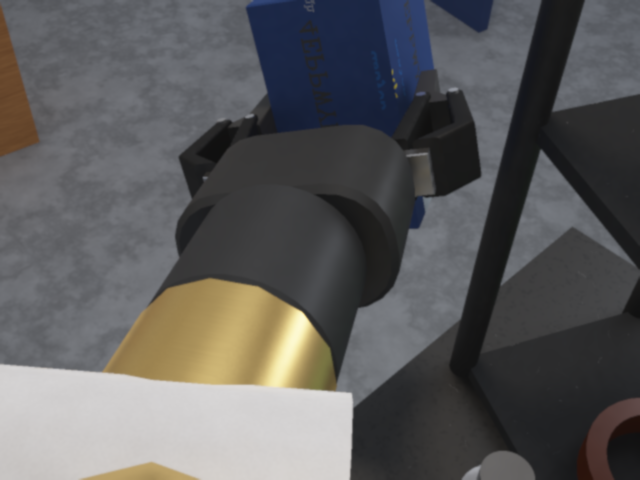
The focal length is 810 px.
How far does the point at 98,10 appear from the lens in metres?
2.176

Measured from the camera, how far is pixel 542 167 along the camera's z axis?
1790mm

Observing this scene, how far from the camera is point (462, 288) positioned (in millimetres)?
1542

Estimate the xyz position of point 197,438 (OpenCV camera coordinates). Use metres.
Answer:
(-0.025, 0.041, 0.167)

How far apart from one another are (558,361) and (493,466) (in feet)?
0.582

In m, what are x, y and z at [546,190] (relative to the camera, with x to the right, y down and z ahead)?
(0.485, -0.106, 1.739)

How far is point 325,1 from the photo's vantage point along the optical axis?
0.378m

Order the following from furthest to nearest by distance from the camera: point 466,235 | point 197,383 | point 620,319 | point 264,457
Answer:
point 466,235 > point 620,319 > point 197,383 > point 264,457

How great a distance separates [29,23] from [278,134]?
6.578ft

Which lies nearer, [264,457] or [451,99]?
[264,457]

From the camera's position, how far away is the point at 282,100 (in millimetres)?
413

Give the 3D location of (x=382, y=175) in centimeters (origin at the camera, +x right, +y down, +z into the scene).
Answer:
(2.3, -2.4, 30.1)

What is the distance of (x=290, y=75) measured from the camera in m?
0.404

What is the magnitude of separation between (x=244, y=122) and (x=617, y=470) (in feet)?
1.139

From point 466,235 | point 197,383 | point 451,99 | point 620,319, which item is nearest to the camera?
point 197,383

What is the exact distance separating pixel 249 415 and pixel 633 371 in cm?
48.9

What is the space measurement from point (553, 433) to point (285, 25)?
0.339 meters

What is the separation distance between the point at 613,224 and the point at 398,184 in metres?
0.137

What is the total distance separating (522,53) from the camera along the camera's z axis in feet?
6.879

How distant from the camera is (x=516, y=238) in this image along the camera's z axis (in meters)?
1.637

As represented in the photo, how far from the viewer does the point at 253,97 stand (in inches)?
76.09

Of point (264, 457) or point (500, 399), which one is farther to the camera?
point (500, 399)
